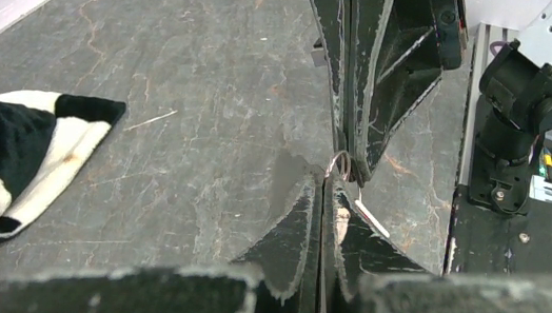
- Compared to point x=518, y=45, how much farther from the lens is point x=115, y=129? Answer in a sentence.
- From the viewpoint, point x=115, y=129 is farther than point x=518, y=45 by approximately 143 mm.
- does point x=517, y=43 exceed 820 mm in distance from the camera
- no
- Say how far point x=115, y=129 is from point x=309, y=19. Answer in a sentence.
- Measured point to point, point x=115, y=129 and point x=309, y=19 are 364 mm apart.
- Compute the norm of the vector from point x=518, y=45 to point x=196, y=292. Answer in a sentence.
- The straight-line distance between point x=518, y=45 and point x=196, y=292 is 509 mm.
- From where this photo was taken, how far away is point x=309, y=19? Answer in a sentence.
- Seen from the camera, point x=309, y=19 lies at a depth of 762 mm.
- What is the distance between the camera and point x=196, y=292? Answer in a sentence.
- The camera is separated from point x=196, y=292 by 35 mm.
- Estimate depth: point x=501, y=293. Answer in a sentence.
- Point x=501, y=293 appears at a camera distance of 32 mm.
